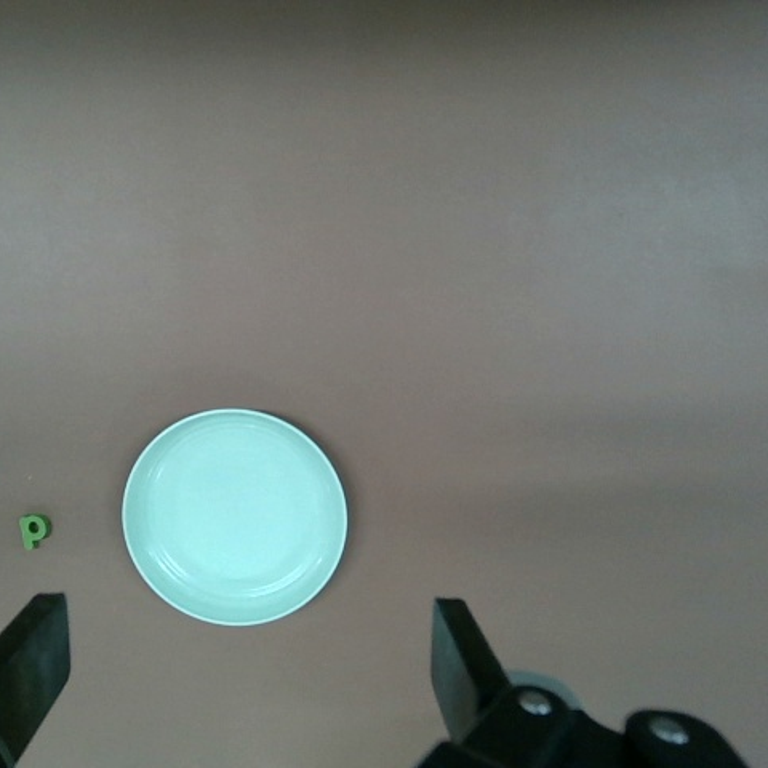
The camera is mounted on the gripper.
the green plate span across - 7.9 in.
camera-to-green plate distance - 22.2 in.
